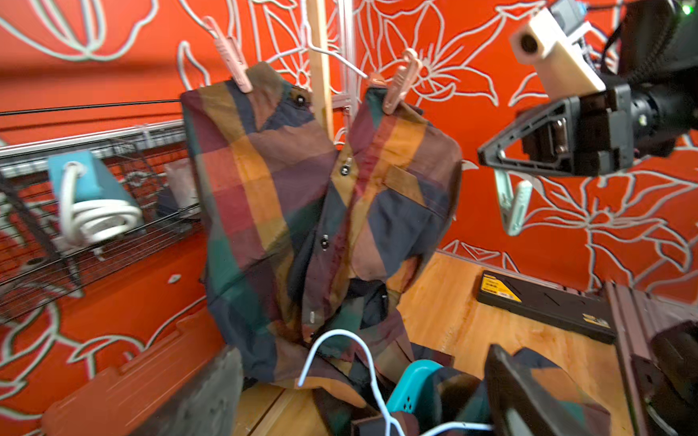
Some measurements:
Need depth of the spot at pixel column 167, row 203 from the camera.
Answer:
0.419 m.
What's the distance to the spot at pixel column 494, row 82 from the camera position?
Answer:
0.599 m.
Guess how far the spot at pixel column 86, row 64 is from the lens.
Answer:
0.377 m.
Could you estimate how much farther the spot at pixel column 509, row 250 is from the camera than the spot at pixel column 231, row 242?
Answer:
0.405 m.
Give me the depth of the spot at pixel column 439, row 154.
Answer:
0.276 m.
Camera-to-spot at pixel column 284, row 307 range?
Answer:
0.403 m.
